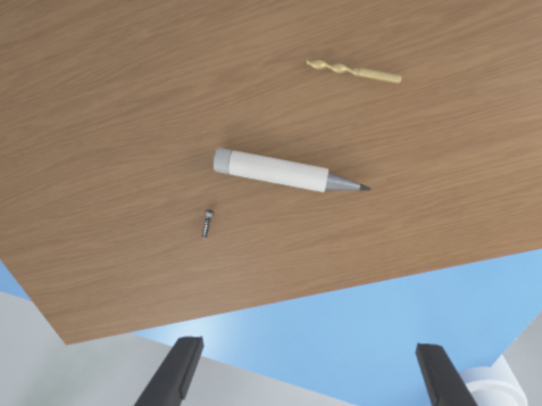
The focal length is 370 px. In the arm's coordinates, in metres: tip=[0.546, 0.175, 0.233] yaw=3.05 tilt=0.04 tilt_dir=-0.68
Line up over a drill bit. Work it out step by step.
Drill bit: at (357, 72)
Going straight down, the gripper lands at: (321, 174)
Offset right in the image: about 0.023 m
Offset up in the image: about 0.070 m
Image right, in the arm's axes = (cos(yaw), sin(yaw)) = (cos(3.05), sin(3.05)) = (-0.996, 0.091)
Image up, in the arm's axes = (-sin(yaw), cos(yaw)) = (-0.091, -0.996)
Move = offset right * image right + offset up * image up = 0.023 * (-0.996, 0.091) + 0.070 * (-0.091, -0.996) = (-0.029, -0.068) m
Goal = tip + move = (0.546, 0.175) + (-0.029, -0.068) = (0.517, 0.107) m
Distance to move = sqrt((-0.029)^2 + (-0.068)^2) = 0.074 m
Lined up to begin with (within 0.02 m)? 0.074 >= 0.02, so no
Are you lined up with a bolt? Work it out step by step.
Bolt: at (207, 222)
Going straight down, the gripper lands at: (321, 174)
Offset right in the image: about -0.099 m
Offset up in the image: about -0.049 m
Image right, in the arm's axes = (cos(yaw), sin(yaw)) = (cos(3.05), sin(3.05)) = (-0.996, 0.091)
Image up, in the arm's axes = (-sin(yaw), cos(yaw)) = (-0.091, -0.996)
Move = offset right * image right + offset up * image up = -0.099 * (-0.996, 0.091) + (-0.049) * (-0.091, -0.996) = (0.103, 0.040) m
Goal = tip + move = (0.546, 0.175) + (0.103, 0.040) = (0.649, 0.215) m
Distance to move = sqrt(0.103^2 + 0.040^2) = 0.110 m
Lined up (within 0.02 m)? 0.110 >= 0.02, so no
